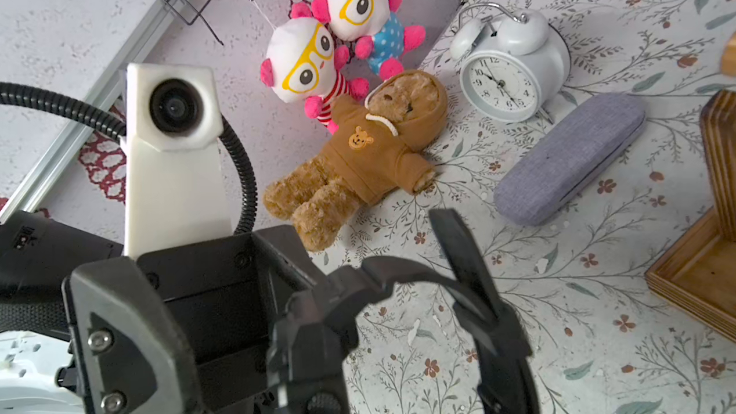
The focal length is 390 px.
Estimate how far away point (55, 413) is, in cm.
36.6
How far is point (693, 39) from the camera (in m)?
0.404
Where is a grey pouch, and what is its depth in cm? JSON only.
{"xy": [596, 132], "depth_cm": 38.7}
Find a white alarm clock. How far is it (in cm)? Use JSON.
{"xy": [511, 54], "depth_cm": 41.7}
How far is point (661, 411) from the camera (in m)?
0.286
